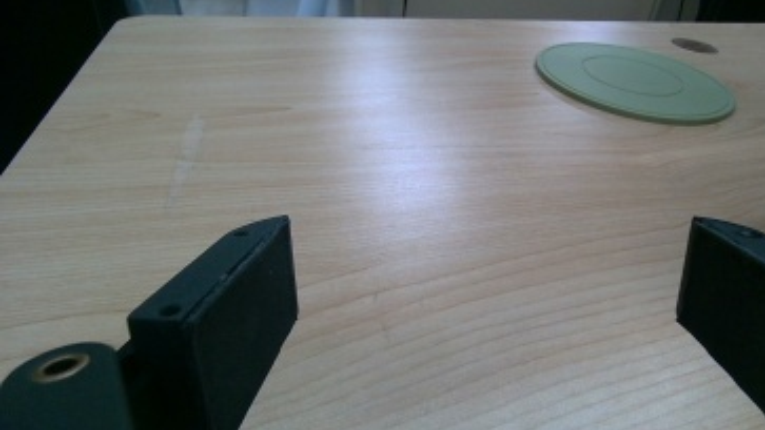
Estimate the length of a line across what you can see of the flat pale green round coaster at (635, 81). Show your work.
Actual span ≈ 15.9 cm
Edge pixels: (536, 58), (734, 107)
Span in the image = √((734 - 536)² + (107 - 58)²) = 204 px
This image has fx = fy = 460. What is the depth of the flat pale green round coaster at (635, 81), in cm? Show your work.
Depth = focal length × actual span / span in the image = 460 × 15.9 / 204 = 35.9 cm
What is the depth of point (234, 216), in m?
0.201
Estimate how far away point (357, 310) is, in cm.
16.7
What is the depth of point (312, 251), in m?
0.188
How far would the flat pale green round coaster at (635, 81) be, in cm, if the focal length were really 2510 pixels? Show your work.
Depth = focal length × actual span / span in the image = 2510 × 15.9 / 204 = 195.6 cm
